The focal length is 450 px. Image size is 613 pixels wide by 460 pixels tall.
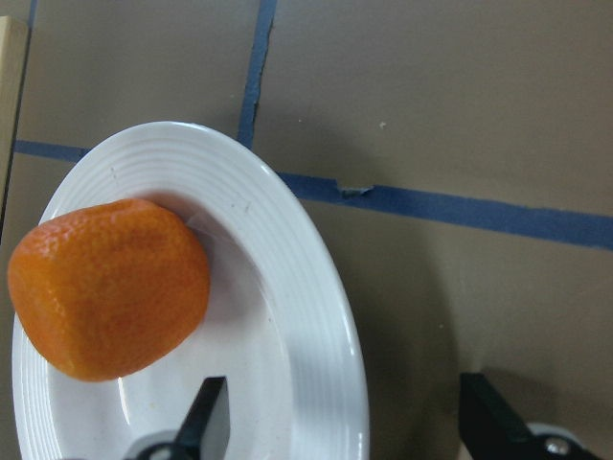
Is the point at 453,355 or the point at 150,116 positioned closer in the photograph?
the point at 453,355

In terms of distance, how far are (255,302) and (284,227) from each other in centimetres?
5.1

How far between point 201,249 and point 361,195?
0.248 ft

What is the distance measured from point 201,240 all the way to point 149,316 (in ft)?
0.145

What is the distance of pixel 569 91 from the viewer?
139 millimetres

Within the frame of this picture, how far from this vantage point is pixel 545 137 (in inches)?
5.59

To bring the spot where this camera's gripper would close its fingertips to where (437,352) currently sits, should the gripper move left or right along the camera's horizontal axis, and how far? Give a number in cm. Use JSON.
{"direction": "right", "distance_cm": 3.4}

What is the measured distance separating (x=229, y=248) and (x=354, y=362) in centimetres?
8.1

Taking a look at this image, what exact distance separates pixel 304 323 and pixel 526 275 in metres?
0.074

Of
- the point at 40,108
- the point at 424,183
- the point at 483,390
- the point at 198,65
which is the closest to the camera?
the point at 483,390

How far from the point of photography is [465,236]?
154 mm

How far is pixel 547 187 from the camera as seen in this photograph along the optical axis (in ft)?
0.462

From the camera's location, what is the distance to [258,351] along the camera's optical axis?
0.192 meters

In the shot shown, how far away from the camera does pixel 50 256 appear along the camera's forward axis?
0.523 ft

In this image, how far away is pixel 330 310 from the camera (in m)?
0.145

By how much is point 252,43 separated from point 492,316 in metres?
0.161

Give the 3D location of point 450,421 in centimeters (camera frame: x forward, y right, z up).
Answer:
(15.3, 4.9, -6.6)

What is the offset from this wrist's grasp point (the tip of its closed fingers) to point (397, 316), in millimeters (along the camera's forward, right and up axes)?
(6, 21, 25)

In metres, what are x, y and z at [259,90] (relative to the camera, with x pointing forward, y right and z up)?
(0.209, -0.023, 0.066)

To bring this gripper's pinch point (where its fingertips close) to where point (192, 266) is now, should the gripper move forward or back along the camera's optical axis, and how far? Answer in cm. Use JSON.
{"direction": "forward", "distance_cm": 2.8}

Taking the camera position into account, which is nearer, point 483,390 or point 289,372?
point 483,390

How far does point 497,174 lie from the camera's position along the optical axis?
0.149m

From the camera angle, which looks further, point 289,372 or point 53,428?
point 53,428

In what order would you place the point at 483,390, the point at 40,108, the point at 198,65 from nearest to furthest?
the point at 483,390 < the point at 198,65 < the point at 40,108

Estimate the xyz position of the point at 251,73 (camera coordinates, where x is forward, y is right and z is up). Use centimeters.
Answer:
(21.2, -2.7, 7.5)

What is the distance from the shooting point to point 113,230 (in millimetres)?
171

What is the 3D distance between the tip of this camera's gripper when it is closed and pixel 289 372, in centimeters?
2.0
